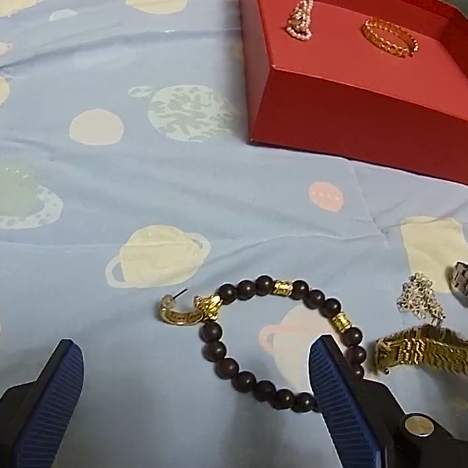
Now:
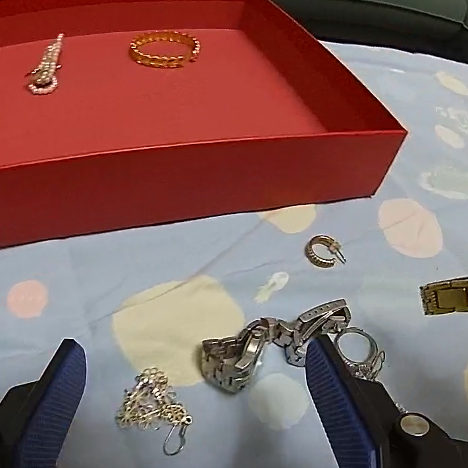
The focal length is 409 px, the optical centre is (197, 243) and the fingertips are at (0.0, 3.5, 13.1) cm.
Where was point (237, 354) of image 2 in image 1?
out of view
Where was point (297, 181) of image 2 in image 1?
out of view
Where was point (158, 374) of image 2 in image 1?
[425, 279]
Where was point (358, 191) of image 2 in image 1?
out of view
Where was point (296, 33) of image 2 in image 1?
out of view
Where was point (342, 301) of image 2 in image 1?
out of view
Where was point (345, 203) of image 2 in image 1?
out of view
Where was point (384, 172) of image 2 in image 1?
out of view
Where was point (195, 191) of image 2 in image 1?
[437, 156]
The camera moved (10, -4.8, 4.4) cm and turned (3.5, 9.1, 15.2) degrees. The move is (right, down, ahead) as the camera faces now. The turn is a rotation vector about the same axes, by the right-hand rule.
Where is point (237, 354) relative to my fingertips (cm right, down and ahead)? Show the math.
Same point in image 1: out of view, so can't triangulate
Depth by eye ≈ 14.4 cm
Right of the camera = (x − centre x) × depth / focal length = (237 − 197) × 14.4 / 409 = 1.4 cm
Down from the camera = (y − centre y) × depth / focal length = (354 − 243) × 14.4 / 409 = 3.9 cm
From the fingertips = (right, down, depth) − fingertips = (1.4, 3.9, 14.4) − (0.0, 3.5, 13.1) = (1.4, 0.4, 1.3) cm
If I closed now, would that point be between the fingertips? maybe
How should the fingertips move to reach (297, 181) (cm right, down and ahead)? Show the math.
Same point in image 1: out of view, so can't triangulate
Depth by eye ≈ 19.7 cm
Right of the camera = (x − centre x) × depth / focal length = (297 − 197) × 19.7 / 409 = 4.8 cm
Down from the camera = (y − centre y) × depth / focal length = (181 − 243) × 19.7 / 409 = -3.0 cm
From the fingertips = (right, down, depth) − fingertips = (4.8, -3.0, 19.7) − (0.0, 3.5, 13.1) = (4.8, -6.5, 6.6) cm
If I closed now, would that point be between the fingertips? no
